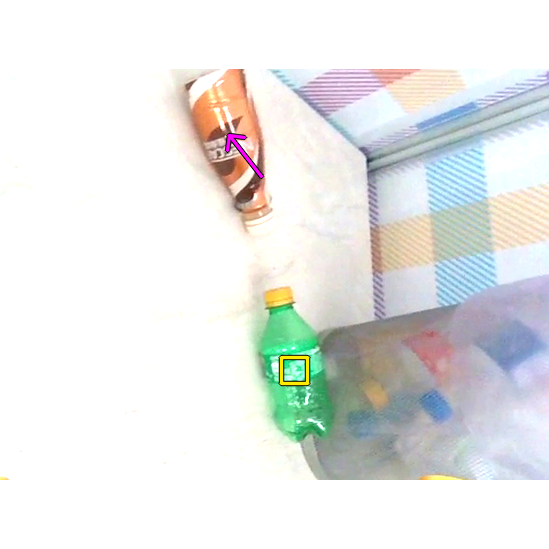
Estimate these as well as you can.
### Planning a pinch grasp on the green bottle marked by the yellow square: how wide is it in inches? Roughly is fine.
Measured across, the green bottle marked by the yellow square comes to 2 inches.

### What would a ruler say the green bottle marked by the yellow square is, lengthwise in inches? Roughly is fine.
The longest visible dimension of the green bottle marked by the yellow square is 6 inches.

